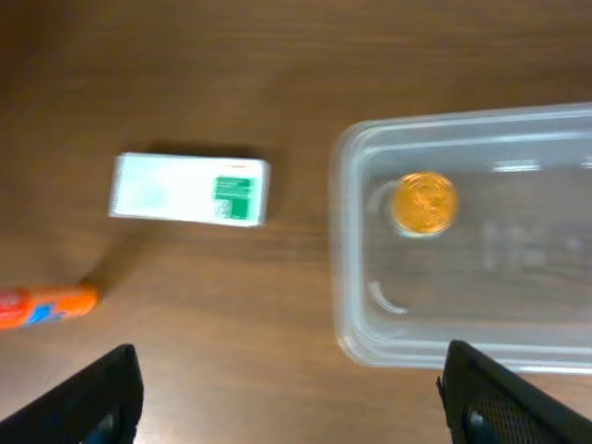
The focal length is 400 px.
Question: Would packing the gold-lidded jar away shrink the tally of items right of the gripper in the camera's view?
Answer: yes

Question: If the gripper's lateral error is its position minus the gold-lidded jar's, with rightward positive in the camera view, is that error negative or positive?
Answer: negative

